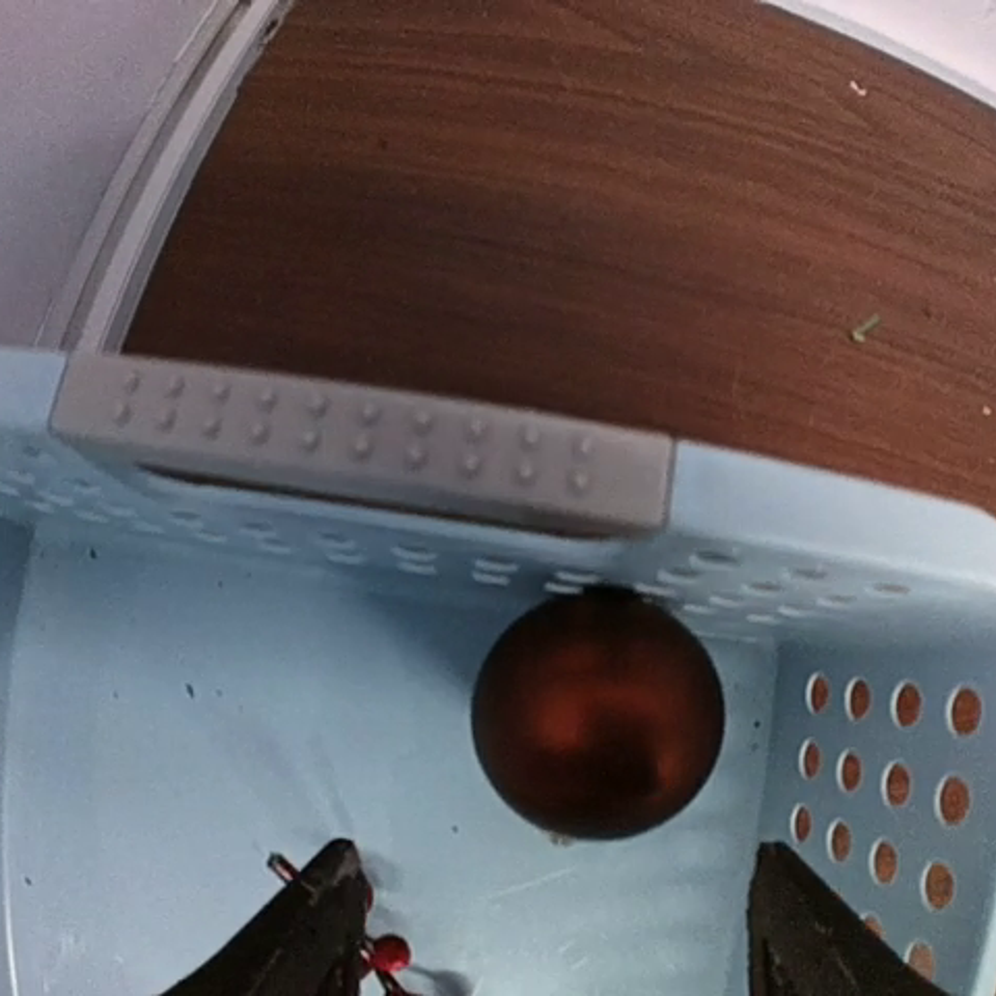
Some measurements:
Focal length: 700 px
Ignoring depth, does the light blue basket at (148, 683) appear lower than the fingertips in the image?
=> no
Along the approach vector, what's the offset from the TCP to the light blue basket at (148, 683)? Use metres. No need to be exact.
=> 0.05
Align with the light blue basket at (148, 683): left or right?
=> left
